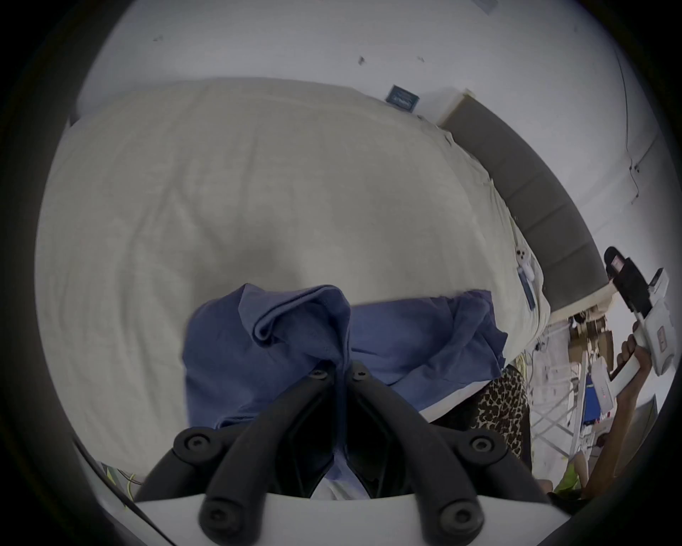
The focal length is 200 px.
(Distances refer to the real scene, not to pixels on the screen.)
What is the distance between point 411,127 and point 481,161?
1.254ft

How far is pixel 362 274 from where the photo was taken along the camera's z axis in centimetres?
27.7

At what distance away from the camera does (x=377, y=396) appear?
0.233 ft

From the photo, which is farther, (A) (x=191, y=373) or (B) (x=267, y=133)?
(B) (x=267, y=133)

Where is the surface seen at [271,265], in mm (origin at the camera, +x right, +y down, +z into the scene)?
(-85, -11, 235)

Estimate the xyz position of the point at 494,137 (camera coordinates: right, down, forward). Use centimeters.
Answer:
(70.3, -62.8, 60.5)

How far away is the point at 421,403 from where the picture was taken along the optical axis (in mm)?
211

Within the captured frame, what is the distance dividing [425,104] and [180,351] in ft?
4.660

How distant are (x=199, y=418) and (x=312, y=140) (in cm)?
49.6

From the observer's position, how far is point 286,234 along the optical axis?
0.258 metres

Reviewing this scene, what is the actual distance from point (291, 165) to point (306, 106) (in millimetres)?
326

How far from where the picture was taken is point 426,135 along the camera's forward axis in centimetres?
65.8

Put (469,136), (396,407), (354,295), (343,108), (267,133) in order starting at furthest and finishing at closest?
(469,136)
(343,108)
(267,133)
(354,295)
(396,407)

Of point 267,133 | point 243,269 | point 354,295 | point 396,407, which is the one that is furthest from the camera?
point 267,133

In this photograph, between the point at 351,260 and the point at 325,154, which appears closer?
the point at 351,260

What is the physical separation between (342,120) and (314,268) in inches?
18.85

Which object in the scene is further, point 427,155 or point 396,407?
point 427,155

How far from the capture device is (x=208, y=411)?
0.447ft

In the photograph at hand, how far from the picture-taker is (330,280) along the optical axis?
0.839 feet

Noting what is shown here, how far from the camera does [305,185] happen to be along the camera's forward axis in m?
0.306

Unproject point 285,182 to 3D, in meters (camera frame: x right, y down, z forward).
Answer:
(-0.091, -0.147, 0.294)

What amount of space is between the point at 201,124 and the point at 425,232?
1.752 ft

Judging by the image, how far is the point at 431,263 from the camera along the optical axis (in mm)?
341
